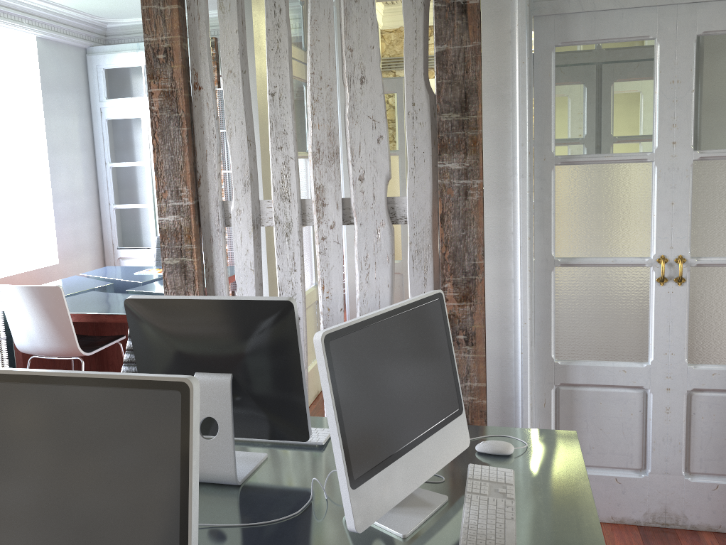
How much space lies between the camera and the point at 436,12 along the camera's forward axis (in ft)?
7.98

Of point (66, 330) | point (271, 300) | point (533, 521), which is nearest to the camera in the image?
point (533, 521)

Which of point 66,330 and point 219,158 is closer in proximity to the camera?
point 219,158

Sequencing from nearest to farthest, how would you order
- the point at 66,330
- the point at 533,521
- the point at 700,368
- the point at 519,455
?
the point at 533,521
the point at 519,455
the point at 700,368
the point at 66,330

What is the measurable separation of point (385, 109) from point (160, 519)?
1933 millimetres

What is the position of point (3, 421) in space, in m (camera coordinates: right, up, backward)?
(-0.63, -0.26, -1.12)

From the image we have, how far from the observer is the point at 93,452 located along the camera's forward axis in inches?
42.4

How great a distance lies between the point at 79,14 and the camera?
566 centimetres

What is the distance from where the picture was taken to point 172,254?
288cm

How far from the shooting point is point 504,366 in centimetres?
264

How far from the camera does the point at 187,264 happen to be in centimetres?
287

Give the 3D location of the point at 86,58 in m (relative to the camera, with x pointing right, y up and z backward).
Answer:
(-2.82, 2.18, -6.30)

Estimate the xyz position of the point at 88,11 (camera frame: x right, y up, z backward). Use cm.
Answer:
(-253, 240, -567)

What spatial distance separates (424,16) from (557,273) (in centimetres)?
118

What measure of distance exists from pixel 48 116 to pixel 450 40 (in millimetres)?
4727

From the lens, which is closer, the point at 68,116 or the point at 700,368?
the point at 700,368

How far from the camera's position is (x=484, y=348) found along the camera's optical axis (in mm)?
2640

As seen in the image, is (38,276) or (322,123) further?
(38,276)

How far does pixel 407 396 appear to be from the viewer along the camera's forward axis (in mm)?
1477

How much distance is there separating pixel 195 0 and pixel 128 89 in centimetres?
440

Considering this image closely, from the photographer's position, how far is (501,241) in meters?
2.54

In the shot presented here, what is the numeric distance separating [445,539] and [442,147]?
1569 millimetres

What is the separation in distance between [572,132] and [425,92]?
61cm
